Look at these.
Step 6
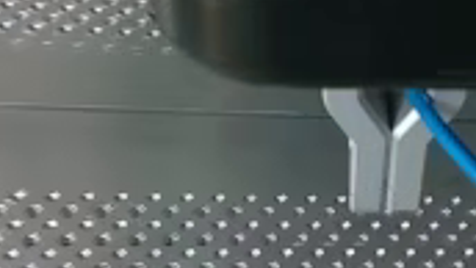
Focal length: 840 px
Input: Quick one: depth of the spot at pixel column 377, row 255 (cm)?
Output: 52.3 centimetres
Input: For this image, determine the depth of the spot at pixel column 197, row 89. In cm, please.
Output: 58.8 centimetres
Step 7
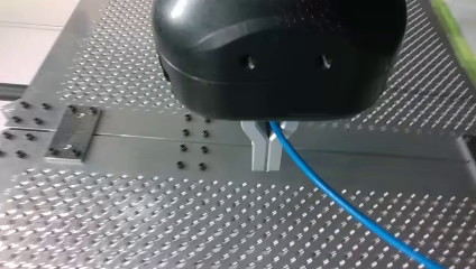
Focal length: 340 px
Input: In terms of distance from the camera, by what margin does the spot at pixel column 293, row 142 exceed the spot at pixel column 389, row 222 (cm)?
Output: 6.8 centimetres
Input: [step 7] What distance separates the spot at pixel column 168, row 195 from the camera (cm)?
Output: 44.3 centimetres
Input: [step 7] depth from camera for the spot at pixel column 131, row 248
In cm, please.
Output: 39.5 centimetres
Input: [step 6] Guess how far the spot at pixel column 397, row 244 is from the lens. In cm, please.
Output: 53.0 centimetres
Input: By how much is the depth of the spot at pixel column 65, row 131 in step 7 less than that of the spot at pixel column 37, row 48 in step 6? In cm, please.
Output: 11.0 centimetres
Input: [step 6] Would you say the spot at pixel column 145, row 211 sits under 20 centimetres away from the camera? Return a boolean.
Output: false
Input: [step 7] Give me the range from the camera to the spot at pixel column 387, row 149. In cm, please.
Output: 53.2 centimetres
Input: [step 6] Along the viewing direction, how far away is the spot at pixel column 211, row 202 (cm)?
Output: 53.4 centimetres
